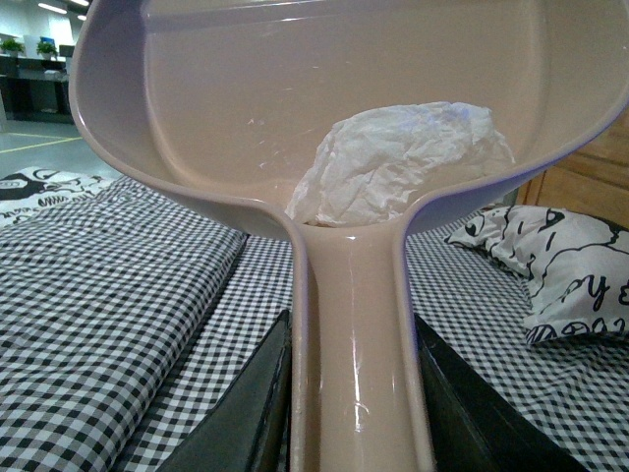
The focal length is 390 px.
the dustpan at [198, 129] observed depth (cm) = 19.4
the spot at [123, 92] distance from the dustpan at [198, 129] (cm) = 3.7
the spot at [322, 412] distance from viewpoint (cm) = 8.0
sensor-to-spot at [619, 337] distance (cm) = 75.3
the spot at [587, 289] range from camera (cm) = 71.2
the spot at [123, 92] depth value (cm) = 18.3
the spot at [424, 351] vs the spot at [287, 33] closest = spot at [424, 351]
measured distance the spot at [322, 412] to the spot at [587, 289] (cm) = 80.7
